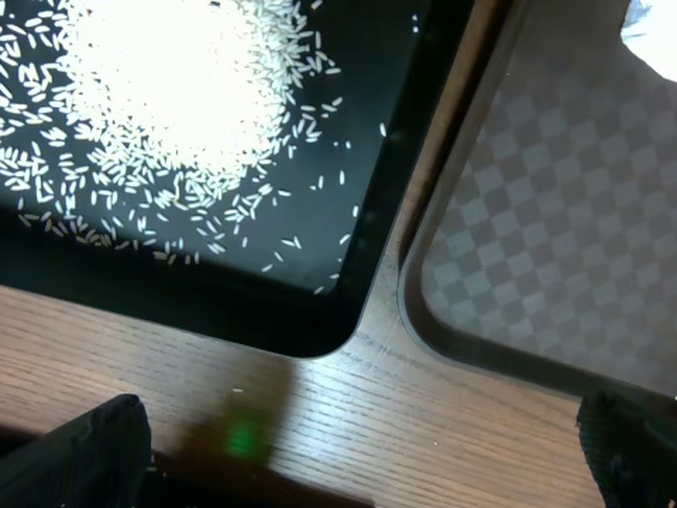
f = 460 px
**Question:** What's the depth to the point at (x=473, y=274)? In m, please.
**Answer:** About 0.238 m.

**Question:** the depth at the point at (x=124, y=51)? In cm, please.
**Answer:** It's about 20.2 cm away.

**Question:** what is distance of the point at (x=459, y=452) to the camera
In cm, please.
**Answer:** I'd estimate 28.0 cm.

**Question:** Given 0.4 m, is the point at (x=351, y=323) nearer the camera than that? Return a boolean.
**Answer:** True

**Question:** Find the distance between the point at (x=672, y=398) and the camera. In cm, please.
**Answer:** Maybe 26.5 cm.

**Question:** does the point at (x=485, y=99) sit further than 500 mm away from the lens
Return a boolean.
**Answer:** False

